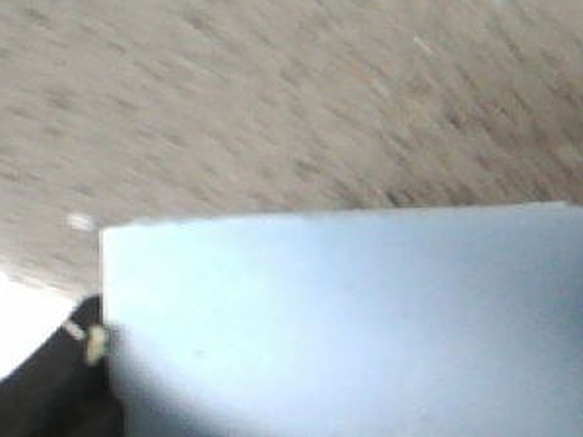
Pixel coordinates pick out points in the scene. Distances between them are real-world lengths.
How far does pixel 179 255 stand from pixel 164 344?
1.0cm

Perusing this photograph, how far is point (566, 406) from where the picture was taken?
108 millimetres

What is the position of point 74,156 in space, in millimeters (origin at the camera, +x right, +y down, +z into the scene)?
(-54, -16, 241)

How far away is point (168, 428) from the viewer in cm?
11.5

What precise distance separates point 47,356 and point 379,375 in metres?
0.037

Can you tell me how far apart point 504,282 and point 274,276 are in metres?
0.027

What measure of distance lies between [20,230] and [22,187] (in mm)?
10

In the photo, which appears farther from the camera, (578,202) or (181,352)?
(578,202)

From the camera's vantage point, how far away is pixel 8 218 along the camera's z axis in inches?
9.48

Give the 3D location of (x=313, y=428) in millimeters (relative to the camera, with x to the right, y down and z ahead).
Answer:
(3, 24, 114)

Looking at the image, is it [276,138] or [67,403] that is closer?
[67,403]

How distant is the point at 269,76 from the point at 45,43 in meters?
0.057

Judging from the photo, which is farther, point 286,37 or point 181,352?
point 286,37

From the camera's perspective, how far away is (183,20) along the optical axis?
0.241m

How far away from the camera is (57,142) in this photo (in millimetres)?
241

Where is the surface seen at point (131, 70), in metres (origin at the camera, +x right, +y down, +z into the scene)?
(-0.040, -0.037, 0.241)

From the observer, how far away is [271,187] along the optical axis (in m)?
0.237

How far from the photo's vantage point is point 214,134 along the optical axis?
23.9 cm

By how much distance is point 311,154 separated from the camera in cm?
23.6

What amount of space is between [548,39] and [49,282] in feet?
0.447

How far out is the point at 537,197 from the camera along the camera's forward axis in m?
0.231
